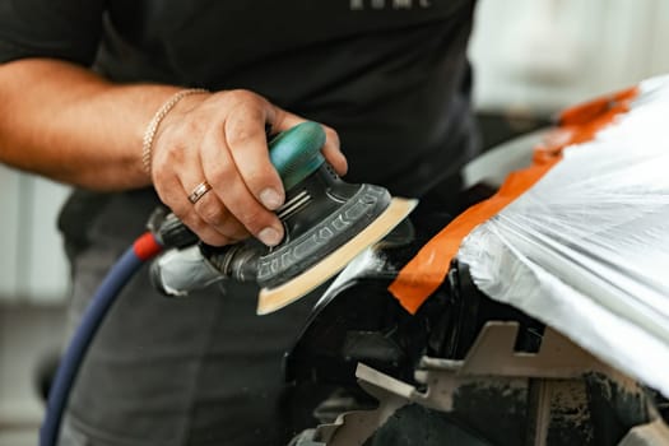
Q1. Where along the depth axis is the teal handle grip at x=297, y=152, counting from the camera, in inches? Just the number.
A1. 44.0

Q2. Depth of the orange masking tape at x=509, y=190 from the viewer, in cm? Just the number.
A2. 129.8

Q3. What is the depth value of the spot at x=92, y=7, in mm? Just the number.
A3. 1407

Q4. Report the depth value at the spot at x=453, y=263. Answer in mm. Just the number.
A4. 1128

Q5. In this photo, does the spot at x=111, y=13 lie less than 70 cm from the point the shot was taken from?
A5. No.

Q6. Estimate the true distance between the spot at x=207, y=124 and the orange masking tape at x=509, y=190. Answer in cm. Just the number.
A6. 30.0

